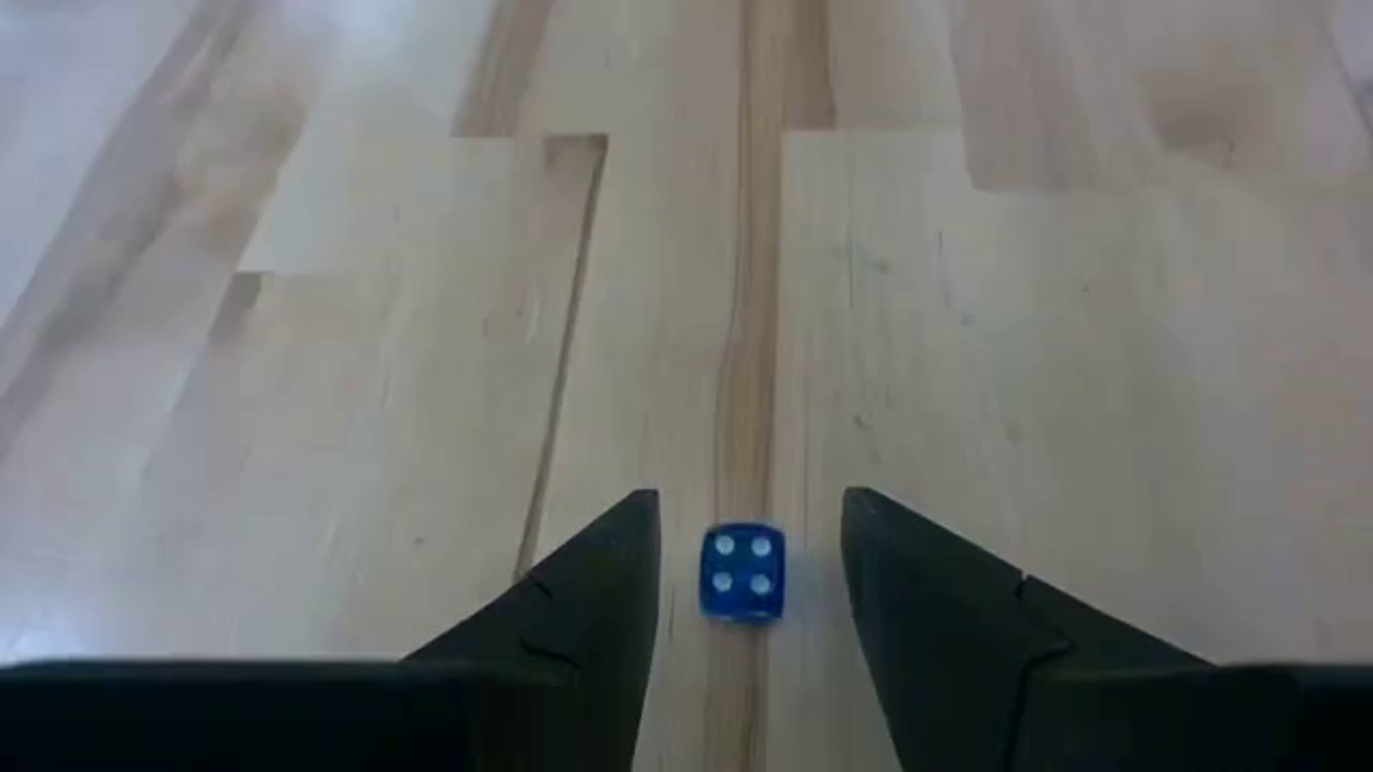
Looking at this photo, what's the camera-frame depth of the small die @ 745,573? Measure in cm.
about 11.6 centimeters
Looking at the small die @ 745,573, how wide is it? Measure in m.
about 0.014 meters
